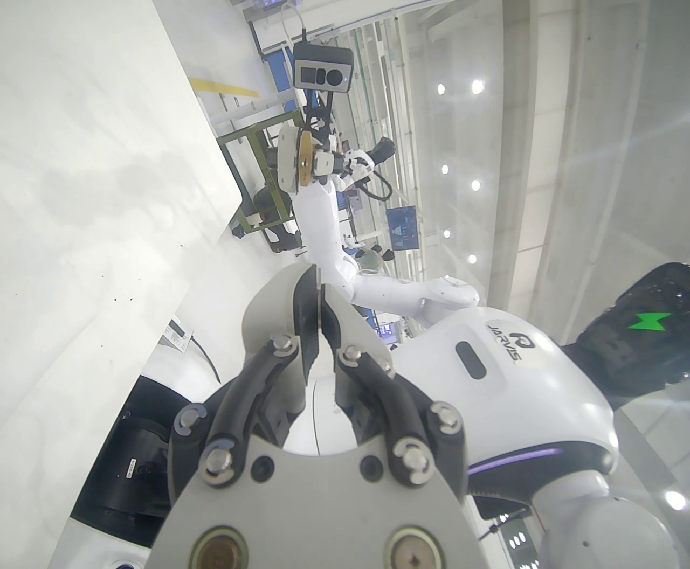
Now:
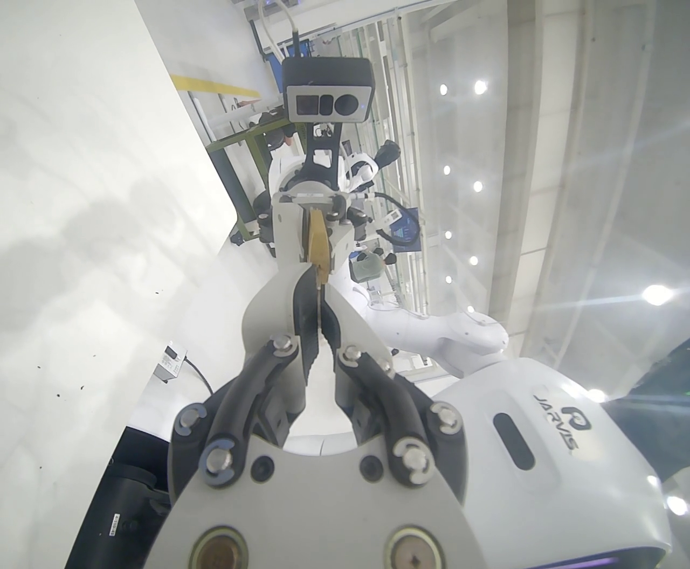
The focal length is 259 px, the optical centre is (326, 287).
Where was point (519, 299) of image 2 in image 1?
[517, 295]
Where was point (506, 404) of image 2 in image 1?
[466, 334]
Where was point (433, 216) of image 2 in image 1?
[431, 215]
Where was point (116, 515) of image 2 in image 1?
[133, 460]
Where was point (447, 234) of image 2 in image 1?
[446, 233]
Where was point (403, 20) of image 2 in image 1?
[400, 21]
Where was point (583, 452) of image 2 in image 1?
[525, 362]
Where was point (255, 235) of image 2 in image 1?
[256, 227]
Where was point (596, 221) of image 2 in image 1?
[590, 216]
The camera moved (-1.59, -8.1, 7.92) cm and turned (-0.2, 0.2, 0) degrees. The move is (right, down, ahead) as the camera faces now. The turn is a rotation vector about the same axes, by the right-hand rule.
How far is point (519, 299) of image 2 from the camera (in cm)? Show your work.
In image 1: (517, 295)
Lens distortion: too large to triangulate
Depth ≈ 441.0 cm
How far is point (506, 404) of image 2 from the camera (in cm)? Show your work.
In image 1: (466, 334)
Lens distortion: too large to triangulate
Depth ≈ 32.9 cm
